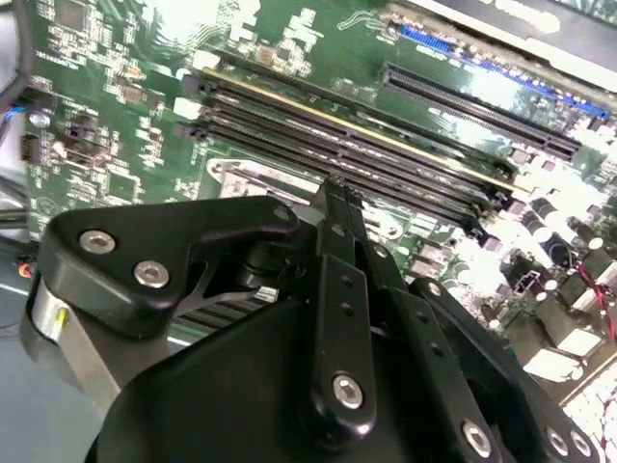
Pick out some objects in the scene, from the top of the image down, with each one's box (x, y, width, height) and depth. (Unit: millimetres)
green circuit board: [27, 0, 590, 270], 169 mm
black cable: [0, 0, 35, 113], 158 mm
black expansion slot: [217, 50, 297, 131], 168 mm
black expansion slot: [382, 64, 199, 97], 153 mm
black RAM slot: [212, 80, 282, 113], 165 mm
black RAM slot: [214, 105, 275, 104], 180 mm
black RAM slot: [208, 123, 261, 103], 178 mm
red wire: [576, 261, 41, 83], 171 mm

